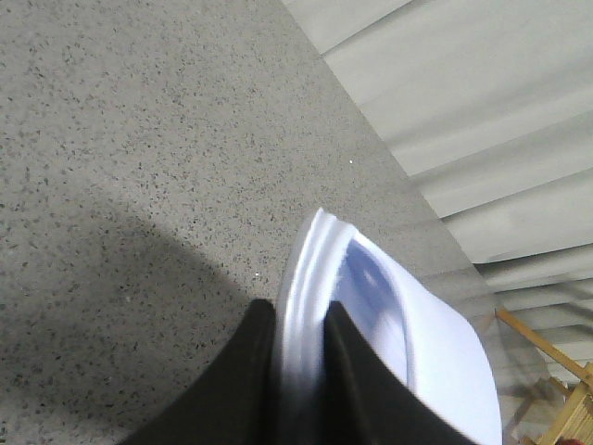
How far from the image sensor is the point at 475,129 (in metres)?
0.62

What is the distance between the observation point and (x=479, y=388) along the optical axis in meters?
0.16

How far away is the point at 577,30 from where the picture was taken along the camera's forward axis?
0.52 m

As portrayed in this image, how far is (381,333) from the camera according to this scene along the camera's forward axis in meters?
0.16

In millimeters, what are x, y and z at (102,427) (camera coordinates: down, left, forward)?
(104, 91, 214)

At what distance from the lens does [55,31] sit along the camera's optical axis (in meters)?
0.25

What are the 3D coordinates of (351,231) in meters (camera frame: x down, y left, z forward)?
(0.007, -0.015, 0.124)

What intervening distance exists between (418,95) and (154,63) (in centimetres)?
40.0

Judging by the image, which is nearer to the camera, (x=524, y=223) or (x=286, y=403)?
(x=286, y=403)

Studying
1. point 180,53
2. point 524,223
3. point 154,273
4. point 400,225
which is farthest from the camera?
point 524,223

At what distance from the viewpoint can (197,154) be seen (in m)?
0.32

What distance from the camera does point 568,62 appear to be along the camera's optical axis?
543 mm

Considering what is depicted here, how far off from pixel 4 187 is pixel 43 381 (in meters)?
0.09

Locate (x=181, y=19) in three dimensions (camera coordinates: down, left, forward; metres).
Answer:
(-0.139, 0.087, 0.345)

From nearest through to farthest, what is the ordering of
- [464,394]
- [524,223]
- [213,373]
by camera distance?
[213,373], [464,394], [524,223]

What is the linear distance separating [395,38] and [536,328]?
89.6 centimetres

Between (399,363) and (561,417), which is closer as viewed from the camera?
(399,363)

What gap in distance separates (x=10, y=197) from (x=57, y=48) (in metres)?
0.09

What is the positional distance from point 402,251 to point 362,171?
125 millimetres

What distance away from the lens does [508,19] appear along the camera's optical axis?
0.49 meters

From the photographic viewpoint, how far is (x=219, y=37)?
0.38 meters

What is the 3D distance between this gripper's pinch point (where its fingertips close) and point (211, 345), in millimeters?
183

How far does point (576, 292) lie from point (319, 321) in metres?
1.07

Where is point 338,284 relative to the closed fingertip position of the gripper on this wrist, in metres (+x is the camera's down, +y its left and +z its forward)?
(-0.006, -0.014, 0.037)

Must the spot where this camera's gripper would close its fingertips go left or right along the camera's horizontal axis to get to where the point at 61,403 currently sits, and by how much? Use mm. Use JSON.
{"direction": "left", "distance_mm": 103}

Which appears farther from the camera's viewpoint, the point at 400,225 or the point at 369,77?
the point at 400,225

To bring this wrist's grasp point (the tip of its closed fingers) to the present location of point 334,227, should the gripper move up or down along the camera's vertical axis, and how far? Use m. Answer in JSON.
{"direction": "up", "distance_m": 0.027}
